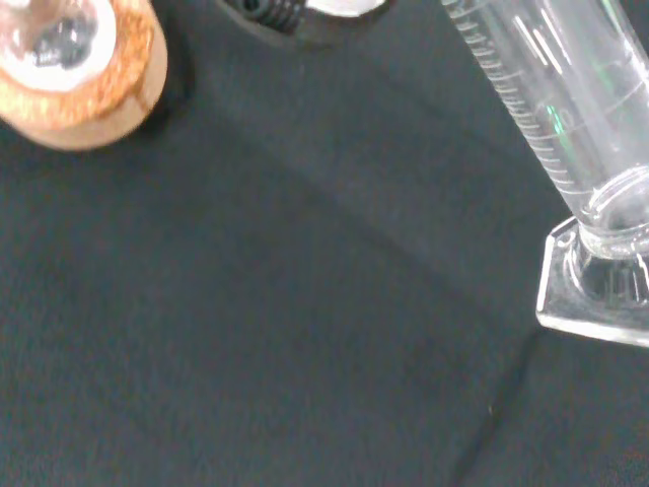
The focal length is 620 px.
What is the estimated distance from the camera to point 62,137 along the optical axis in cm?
26.0

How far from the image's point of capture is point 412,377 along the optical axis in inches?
10.66

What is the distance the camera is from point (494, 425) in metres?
0.27

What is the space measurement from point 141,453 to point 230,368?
1.94 inches

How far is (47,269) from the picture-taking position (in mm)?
269

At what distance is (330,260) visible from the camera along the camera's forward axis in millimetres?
277

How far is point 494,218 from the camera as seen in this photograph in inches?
11.18

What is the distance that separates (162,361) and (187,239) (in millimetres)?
54

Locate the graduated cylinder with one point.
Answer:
(568, 132)

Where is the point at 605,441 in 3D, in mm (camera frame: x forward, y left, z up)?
(271, -121, -86)

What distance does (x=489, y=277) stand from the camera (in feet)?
0.92

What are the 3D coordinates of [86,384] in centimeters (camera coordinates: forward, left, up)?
(26.3, 10.1, -5.9)

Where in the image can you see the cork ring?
[86,86]

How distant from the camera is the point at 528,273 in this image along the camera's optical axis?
0.921 ft

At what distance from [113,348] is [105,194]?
0.222 ft

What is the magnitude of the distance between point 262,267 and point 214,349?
0.134 ft
